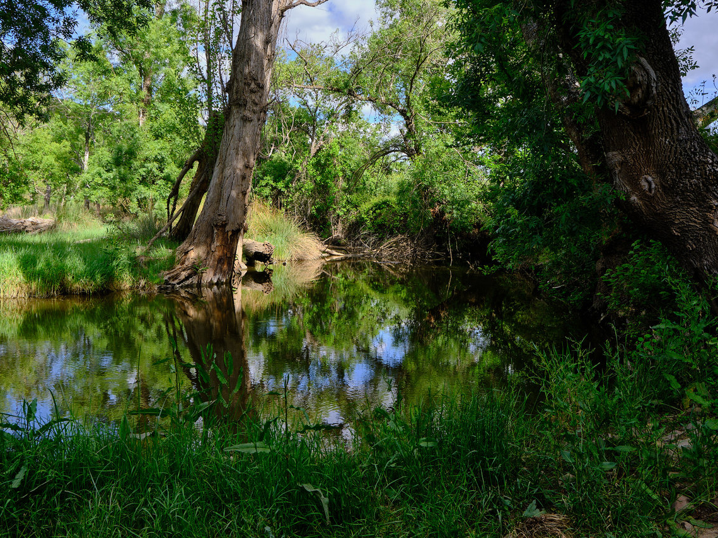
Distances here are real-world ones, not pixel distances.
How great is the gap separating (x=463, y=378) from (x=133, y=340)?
421 cm

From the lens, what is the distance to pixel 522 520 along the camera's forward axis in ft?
7.28

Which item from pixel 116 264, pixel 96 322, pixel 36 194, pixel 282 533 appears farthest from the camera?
pixel 36 194

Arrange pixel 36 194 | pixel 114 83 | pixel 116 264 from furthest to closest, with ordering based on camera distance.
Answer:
pixel 36 194 → pixel 114 83 → pixel 116 264

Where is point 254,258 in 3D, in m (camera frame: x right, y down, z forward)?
(-3.16, -0.32, 14.16)

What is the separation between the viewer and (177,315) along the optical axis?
7.58 meters

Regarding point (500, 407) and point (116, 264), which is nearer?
point (500, 407)

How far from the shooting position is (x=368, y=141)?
20.1 meters

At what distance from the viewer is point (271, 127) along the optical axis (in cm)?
1974

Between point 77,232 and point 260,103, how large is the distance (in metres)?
10.9

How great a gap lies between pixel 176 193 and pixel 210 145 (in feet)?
8.69

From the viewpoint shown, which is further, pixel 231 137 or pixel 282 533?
pixel 231 137

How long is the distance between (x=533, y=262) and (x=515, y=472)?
7431mm

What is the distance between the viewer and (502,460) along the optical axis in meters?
2.55

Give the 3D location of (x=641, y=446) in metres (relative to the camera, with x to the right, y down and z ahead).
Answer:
(1.45, 0.91, 2.47)

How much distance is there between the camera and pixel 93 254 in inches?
393

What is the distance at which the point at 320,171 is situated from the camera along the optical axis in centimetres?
1895

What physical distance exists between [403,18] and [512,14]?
14.6 meters

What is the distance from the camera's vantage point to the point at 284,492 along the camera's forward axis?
2.17m

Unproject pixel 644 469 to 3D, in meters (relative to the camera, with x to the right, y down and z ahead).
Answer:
(1.40, 0.98, 2.35)

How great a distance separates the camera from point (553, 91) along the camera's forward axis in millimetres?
6150

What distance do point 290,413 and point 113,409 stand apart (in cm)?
143

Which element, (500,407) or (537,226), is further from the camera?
(537,226)
